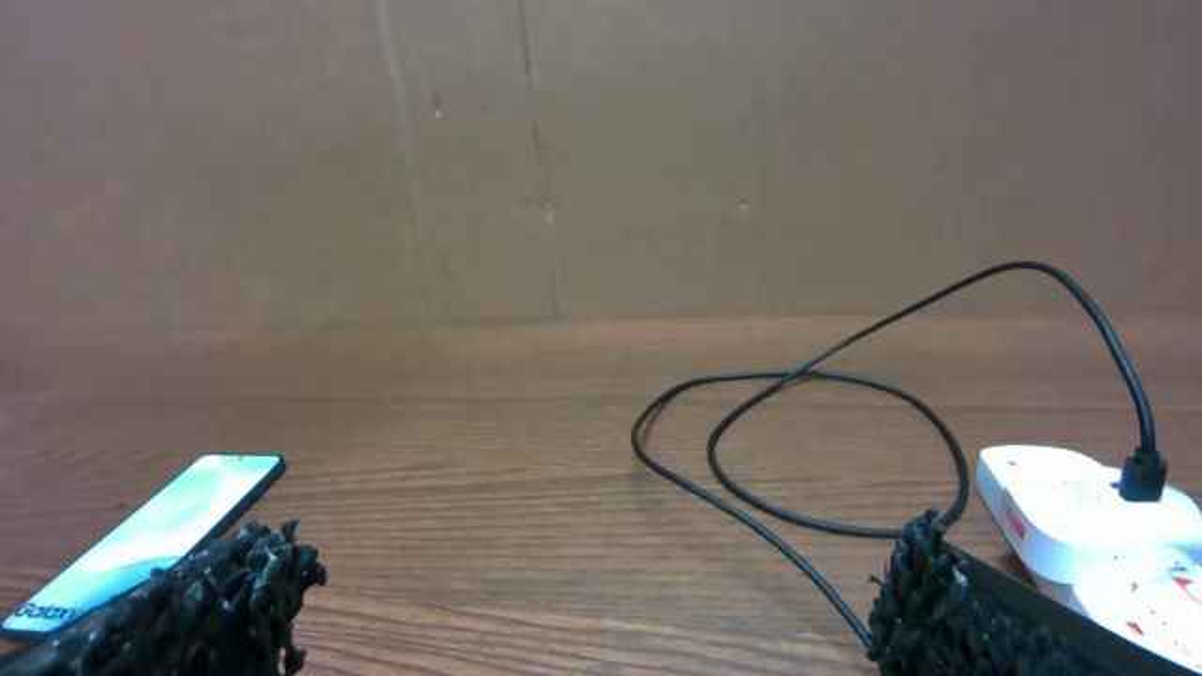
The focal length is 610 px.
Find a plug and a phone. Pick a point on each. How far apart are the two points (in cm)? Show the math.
Plug: pixel (1146, 468), depth: about 25.5 cm
Phone: pixel (198, 506), depth: about 40.9 cm
Offset in the image plane: about 50.6 cm
Depth offset = 40.9 - 25.5 = 15.4 cm
Total distance = sqrt(offset in the image plane^2 + depth offset^2) = sqrt(50.6^2 + 15.4^2) = 52.9 cm
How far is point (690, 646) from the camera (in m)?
0.285
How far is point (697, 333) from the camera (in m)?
0.588
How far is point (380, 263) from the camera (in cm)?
67.4
